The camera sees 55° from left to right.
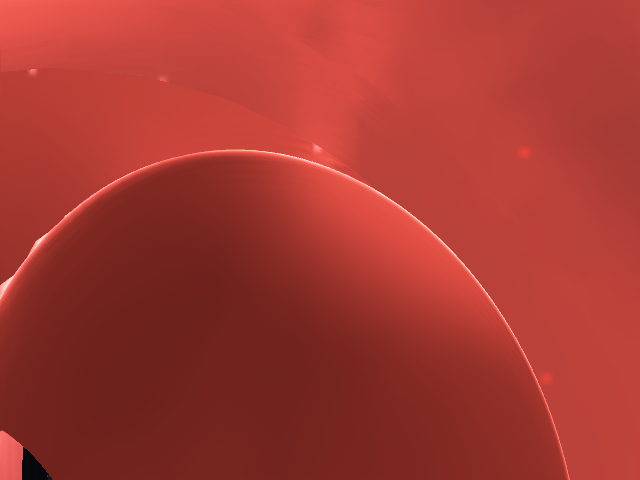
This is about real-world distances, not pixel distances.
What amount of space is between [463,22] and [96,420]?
2.6 cm

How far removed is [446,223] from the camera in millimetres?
48

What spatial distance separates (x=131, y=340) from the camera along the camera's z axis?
21 millimetres

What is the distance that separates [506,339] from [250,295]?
0.016 m

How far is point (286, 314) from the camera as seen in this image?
2.5 centimetres

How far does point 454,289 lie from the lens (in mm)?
32

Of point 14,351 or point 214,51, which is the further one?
point 214,51

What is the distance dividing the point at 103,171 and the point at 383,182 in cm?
2.2

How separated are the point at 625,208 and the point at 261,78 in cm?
2.5

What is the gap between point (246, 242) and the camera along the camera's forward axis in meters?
0.025

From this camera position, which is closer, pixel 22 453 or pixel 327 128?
pixel 22 453

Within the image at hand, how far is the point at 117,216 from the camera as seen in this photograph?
0.022m

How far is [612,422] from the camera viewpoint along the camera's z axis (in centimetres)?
4.2

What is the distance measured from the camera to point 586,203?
0.122 feet

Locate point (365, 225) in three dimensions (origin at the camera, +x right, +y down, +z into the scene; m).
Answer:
(0.002, -0.001, 0.030)

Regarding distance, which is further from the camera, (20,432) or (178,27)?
(178,27)

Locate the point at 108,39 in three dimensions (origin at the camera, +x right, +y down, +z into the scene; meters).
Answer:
(-0.013, -0.012, 0.036)

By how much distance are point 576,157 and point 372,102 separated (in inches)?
0.58

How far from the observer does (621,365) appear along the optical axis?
0.040 meters

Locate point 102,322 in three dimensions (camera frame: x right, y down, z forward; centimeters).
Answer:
(-0.7, 0.3, 2.0)
